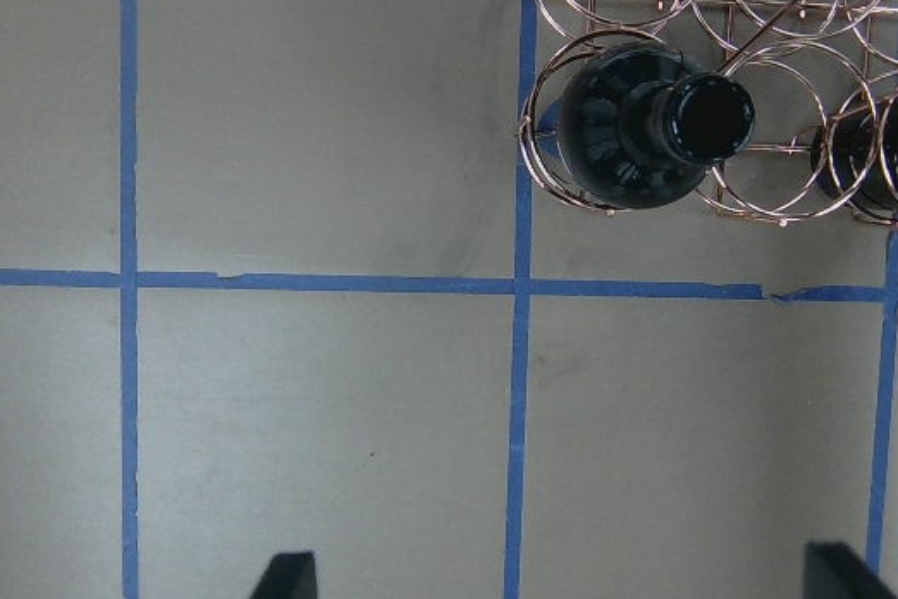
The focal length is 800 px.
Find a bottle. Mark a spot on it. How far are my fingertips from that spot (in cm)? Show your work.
Where the fingertips would meet: at (556, 564), depth ≈ 16.0 cm
Bottle: at (647, 119), depth ≈ 27.4 cm
Forward = object depth - fingertip depth = 27.4 - 16.0 = 11.4 cm
Right of the fingertips ≈ 3.9 cm
Down from the fingertips ≈ -11.0 cm
Total distance = √(forward² + right² + down²) = √(11.4² + 3.9² + (-11.0)²) = 16.3 cm
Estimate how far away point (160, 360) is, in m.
0.499
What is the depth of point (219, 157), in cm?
49.0
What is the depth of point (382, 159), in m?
0.493
